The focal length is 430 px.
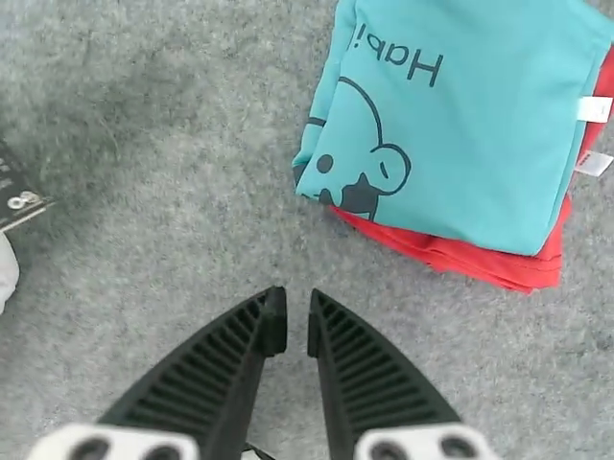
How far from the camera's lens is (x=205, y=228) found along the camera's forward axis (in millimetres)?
274

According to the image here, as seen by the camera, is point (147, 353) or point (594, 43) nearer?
point (594, 43)

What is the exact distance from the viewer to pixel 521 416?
0.30 m

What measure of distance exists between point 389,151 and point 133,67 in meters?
0.17

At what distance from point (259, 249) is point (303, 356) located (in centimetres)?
7.6

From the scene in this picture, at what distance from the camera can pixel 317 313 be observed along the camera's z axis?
12.1cm

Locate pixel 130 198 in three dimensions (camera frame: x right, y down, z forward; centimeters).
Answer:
(-11.5, -2.0, 26.9)

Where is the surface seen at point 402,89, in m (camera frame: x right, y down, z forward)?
(0.050, -0.081, 0.250)

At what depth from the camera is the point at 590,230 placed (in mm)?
302

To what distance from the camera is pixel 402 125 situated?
24.6 centimetres

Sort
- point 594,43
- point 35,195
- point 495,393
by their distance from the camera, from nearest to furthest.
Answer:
point 594,43, point 35,195, point 495,393

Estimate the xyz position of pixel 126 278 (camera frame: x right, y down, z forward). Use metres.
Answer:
(-0.118, 0.030, 0.270)

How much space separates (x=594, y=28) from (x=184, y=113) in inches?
9.47

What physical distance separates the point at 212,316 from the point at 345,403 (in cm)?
20.2

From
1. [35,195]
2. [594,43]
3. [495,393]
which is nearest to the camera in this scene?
[594,43]

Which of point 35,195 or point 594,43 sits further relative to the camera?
point 35,195

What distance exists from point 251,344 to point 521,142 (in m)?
0.20

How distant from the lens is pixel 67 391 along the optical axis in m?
0.27

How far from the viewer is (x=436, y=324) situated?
29.1 cm

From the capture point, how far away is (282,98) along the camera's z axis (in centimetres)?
27.6

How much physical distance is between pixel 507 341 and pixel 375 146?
0.17 meters

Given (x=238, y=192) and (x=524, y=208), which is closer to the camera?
(x=524, y=208)

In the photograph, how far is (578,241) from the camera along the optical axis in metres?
0.30
